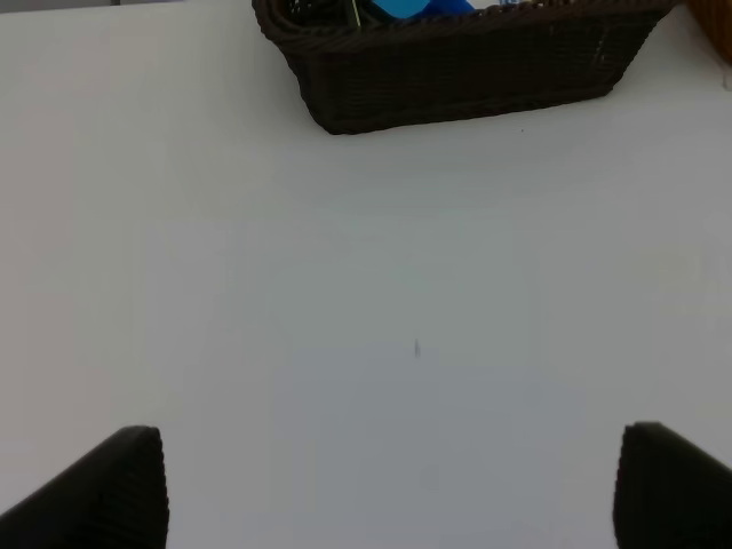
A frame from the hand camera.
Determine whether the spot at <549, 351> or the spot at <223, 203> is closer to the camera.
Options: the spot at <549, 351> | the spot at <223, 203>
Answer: the spot at <549, 351>
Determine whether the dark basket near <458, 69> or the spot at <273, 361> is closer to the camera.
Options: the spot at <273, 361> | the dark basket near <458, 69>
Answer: the spot at <273, 361>
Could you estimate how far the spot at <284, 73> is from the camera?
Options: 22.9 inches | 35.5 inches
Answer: 22.9 inches
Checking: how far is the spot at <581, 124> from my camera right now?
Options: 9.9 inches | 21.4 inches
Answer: 21.4 inches
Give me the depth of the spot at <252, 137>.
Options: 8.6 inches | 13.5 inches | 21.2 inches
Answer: 21.2 inches
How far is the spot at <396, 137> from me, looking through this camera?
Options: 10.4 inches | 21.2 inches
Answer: 21.2 inches
